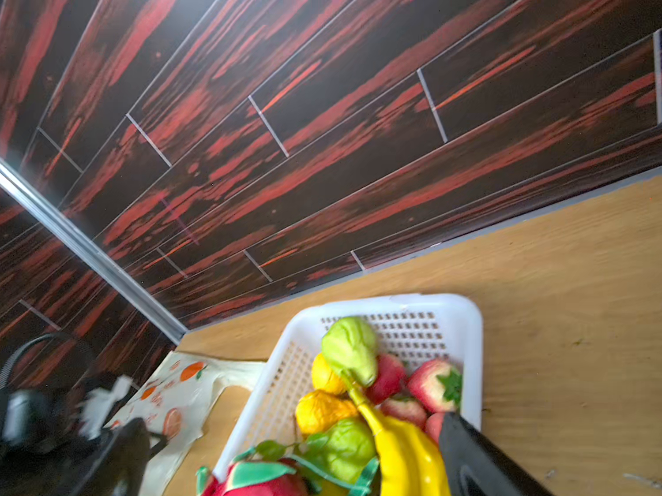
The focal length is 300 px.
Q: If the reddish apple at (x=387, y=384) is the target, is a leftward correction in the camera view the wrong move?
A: yes
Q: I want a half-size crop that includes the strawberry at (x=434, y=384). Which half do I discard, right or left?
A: left
